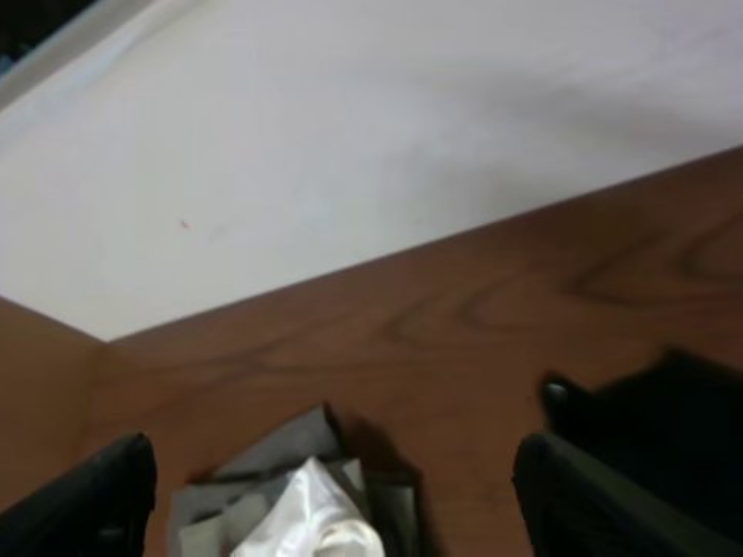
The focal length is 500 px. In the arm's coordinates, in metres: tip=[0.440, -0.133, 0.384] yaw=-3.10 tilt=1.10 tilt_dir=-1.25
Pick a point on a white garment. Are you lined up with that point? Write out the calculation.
White garment: at (313, 526)
Where the gripper would land if lowered straight down: below the image
Gap right in the image ≈ -0.180 m
Gap up in the image ≈ 0.028 m
Image right, in the arm's axes = (cos(yaw), sin(yaw)) = (cos(-3.10), sin(-3.10)) = (-0.999, -0.042)
Image up, in the arm's axes = (-sin(yaw), cos(yaw)) = (0.042, -0.999)
Move = gap right * image right + gap up * image up = -0.180 * (-0.999, -0.042) + 0.028 * (0.042, -0.999) = (0.181, -0.020) m
New position = tip + move = (0.440, -0.133) + (0.181, -0.020) = (0.621, -0.153) m
Length of the move = sqrt(0.181^2 + (-0.020)^2) = 0.182 m
Lined up (within 0.02 m)? 0.182 >= 0.02, so no
